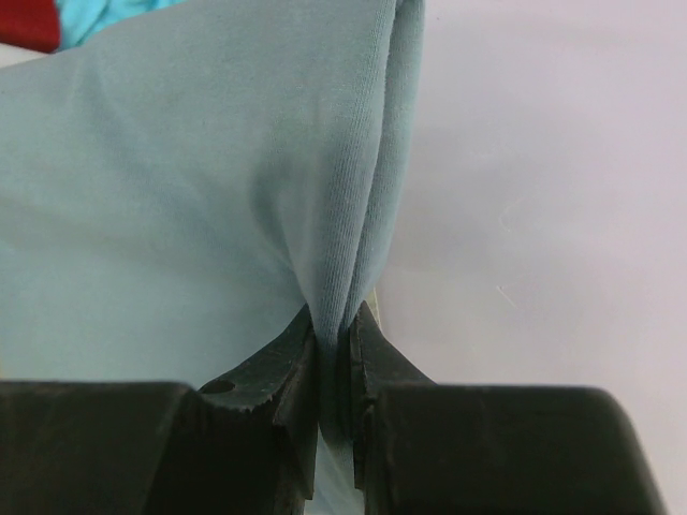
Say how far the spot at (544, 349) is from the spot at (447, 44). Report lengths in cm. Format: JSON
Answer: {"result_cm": 27.2}
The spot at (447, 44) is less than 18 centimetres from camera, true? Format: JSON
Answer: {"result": false}
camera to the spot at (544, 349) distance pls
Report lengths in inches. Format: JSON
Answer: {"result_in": 14.0}
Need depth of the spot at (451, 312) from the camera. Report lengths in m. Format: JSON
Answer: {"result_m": 0.428}
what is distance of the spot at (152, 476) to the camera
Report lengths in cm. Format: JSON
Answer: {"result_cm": 2.9}
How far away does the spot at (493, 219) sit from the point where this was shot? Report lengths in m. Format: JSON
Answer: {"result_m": 0.364}
